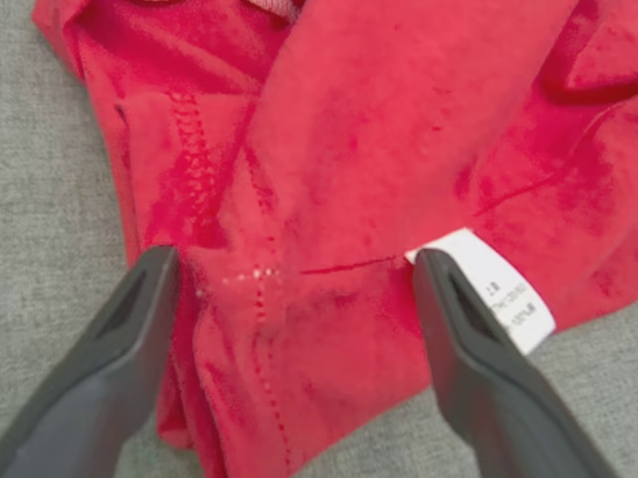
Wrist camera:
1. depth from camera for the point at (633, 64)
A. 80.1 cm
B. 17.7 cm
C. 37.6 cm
B.
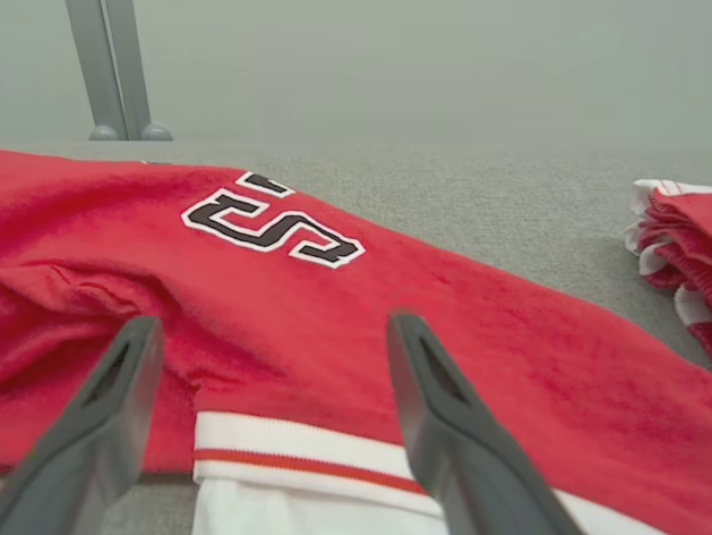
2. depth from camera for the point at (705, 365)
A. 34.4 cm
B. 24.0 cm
B.
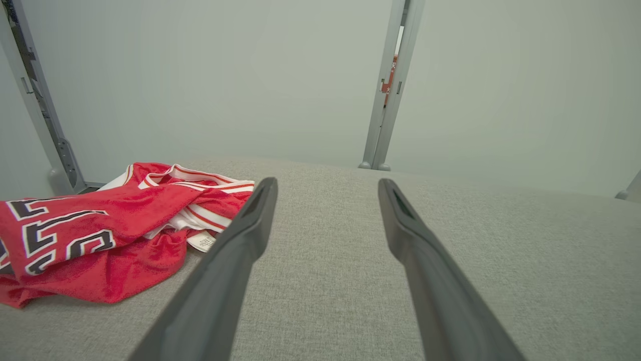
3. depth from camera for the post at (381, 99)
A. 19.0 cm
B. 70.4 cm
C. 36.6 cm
B.
